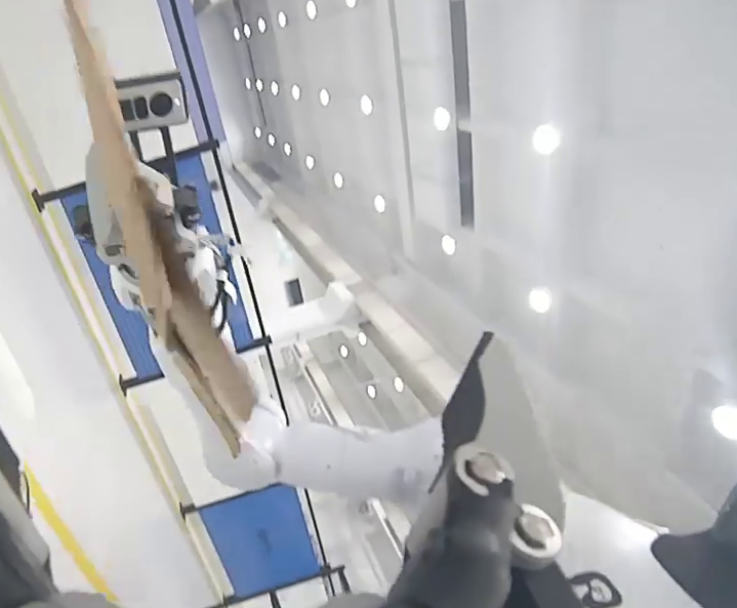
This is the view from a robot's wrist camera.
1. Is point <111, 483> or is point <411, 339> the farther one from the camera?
Point <411, 339> is further.
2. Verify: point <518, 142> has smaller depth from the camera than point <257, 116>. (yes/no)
Yes
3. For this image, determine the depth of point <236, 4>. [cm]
About 648 cm from the camera.
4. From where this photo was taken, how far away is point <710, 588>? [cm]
I'd say 43 cm.
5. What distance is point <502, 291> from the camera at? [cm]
Approximately 556 cm.
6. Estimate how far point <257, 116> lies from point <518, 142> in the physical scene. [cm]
I get 395 cm.
